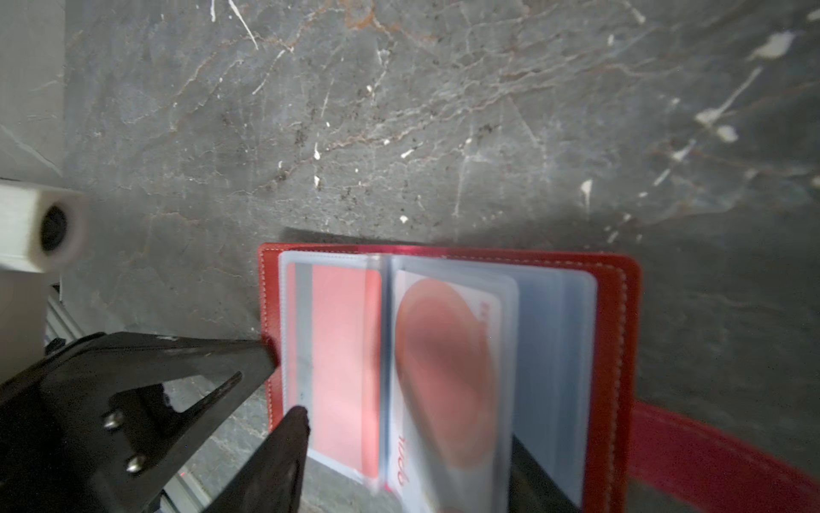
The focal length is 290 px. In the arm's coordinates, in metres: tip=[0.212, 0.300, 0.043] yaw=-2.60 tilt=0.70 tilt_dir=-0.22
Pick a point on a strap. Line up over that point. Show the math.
Strap: at (687, 460)
Where the gripper would land: (402, 408)
Error right in the picture ≈ 0.080 m
Error up in the picture ≈ -0.004 m
Picture right, in the arm's axes = (cos(yaw), sin(yaw)) = (cos(-2.60), sin(-2.60)) = (-0.857, -0.516)
Picture up, in the arm's axes = (-sin(yaw), cos(yaw)) = (0.516, -0.857)
Move = error right × picture right + error up × picture up = 0.080 × (-0.857, -0.516) + (-0.004) × (0.516, -0.857) = (-0.071, -0.038) m
New position = tip + move = (0.212, 0.300) + (-0.071, -0.038) = (0.141, 0.262) m
Length of the move = √((-0.071)² + (-0.038)²) = 0.081 m
Lined up before moving (within 0.02 m)? 0.081 ≥ 0.02, so no
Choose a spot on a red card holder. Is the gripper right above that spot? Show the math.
Red card holder: at (616, 271)
Where the gripper would land: (402, 408)
Error right in the picture ≈ 0.063 m
Error up in the picture ≈ 0.046 m
Picture right, in the arm's axes = (cos(yaw), sin(yaw)) = (cos(-2.60), sin(-2.60)) = (-0.857, -0.516)
Picture up, in the arm's axes = (-sin(yaw), cos(yaw)) = (0.516, -0.857)
Move = error right × picture right + error up × picture up = 0.063 × (-0.857, -0.516) + 0.046 × (0.516, -0.857) = (-0.030, -0.072) m
New position = tip + move = (0.212, 0.300) + (-0.030, -0.072) = (0.182, 0.228) m
Length of the move = √((-0.030)² + (-0.072)²) = 0.078 m
Lined up (within 0.02 m)? 0.078 ≥ 0.02, so no
